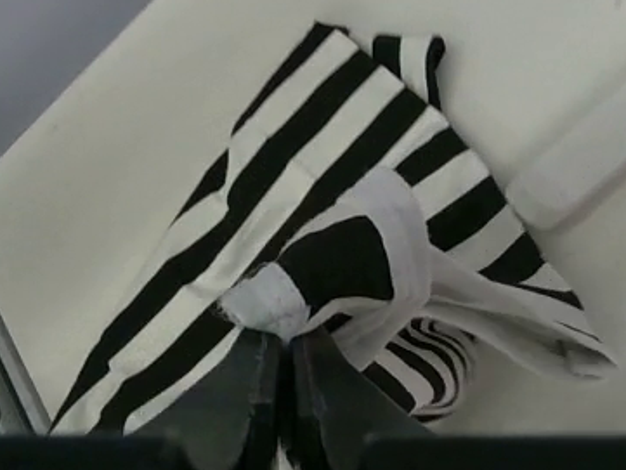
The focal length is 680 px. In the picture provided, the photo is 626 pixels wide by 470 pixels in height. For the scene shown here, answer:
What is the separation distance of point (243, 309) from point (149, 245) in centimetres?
32.8

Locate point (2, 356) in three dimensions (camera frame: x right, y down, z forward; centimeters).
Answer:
(-22.2, 8.7, 47.8)

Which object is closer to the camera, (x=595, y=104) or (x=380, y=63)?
(x=595, y=104)

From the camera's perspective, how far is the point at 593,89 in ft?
1.170

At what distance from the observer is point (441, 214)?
14.07 inches

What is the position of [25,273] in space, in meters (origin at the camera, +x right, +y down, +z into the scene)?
(-0.207, 0.027, 0.481)

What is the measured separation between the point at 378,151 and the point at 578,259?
0.120m

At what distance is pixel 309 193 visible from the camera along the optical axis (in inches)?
15.48

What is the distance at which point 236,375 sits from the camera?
0.101 metres

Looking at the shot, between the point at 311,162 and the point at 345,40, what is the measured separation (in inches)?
2.94

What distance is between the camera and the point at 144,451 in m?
0.037

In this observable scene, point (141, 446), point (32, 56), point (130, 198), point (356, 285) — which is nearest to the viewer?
point (141, 446)

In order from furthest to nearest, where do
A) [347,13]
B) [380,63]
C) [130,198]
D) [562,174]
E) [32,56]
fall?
[32,56]
[130,198]
[347,13]
[380,63]
[562,174]

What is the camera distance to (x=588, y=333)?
0.323m

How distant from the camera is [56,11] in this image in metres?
0.507

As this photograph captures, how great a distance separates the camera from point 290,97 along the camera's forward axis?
40.0 centimetres

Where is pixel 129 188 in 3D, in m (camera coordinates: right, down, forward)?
(-0.126, -0.032, 0.461)

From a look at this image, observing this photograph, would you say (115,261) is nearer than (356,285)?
No

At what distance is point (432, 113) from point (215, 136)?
0.146 metres

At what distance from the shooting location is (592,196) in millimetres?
338

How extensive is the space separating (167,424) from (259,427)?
0.011m

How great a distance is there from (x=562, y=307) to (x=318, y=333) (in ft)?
0.766
